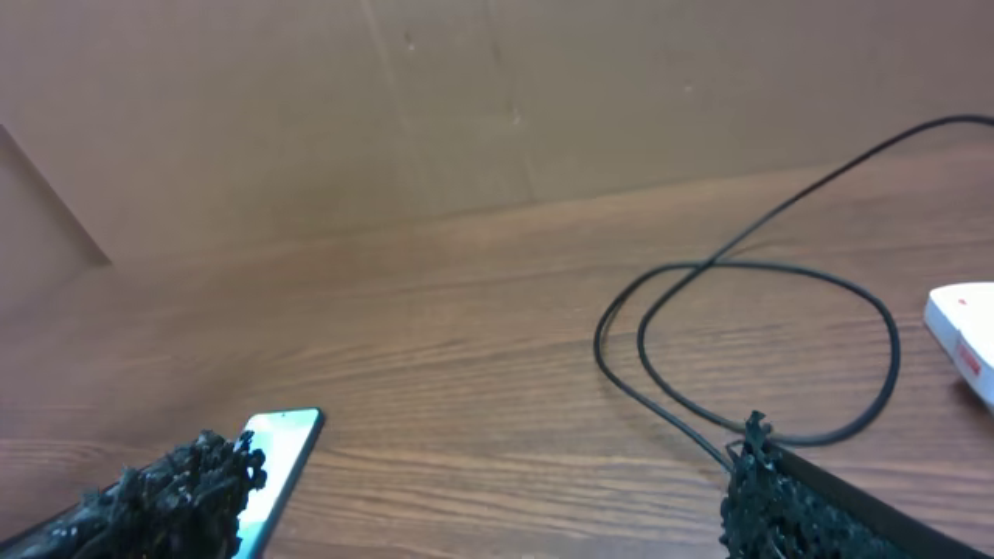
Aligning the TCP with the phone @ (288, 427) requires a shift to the left.
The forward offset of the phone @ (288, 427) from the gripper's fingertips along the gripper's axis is 10 in.
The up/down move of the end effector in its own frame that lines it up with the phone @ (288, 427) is 9 in down.
